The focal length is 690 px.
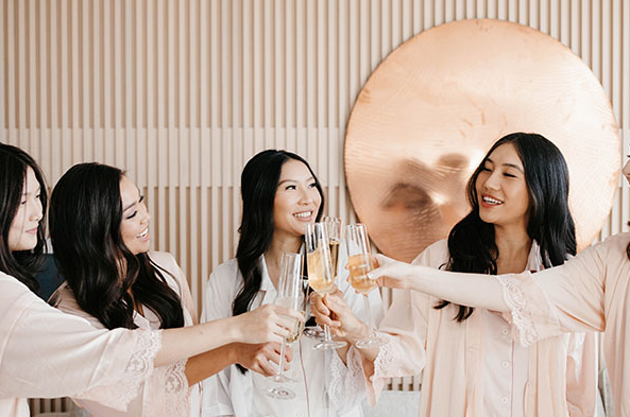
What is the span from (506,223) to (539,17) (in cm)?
190

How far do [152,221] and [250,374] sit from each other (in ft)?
5.45

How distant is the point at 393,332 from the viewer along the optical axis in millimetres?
2328

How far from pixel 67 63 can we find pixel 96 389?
246cm

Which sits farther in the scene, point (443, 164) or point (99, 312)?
point (443, 164)

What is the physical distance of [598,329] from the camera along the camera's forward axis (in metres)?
2.14

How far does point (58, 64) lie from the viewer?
3802mm

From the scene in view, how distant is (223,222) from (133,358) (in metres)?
2.02

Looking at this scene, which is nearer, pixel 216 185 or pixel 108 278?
pixel 108 278

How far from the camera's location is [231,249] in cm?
378

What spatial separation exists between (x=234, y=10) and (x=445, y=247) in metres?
2.01

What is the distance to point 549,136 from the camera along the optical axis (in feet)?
12.2

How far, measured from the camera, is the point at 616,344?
202 cm

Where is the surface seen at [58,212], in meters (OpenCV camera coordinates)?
(-0.82, 0.01, 2.24)

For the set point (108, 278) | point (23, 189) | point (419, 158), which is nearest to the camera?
point (23, 189)

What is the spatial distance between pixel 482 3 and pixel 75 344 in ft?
9.68

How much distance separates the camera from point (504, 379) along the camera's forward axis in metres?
2.20

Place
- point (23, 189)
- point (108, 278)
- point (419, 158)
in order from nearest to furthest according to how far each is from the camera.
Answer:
point (23, 189) < point (108, 278) < point (419, 158)

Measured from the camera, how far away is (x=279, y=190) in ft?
8.11

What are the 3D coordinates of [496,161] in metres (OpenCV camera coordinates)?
(0.62, -0.16, 2.34)

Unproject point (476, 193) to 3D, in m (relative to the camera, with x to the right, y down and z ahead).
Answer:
(0.58, -0.05, 2.47)

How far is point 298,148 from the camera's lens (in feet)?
12.4
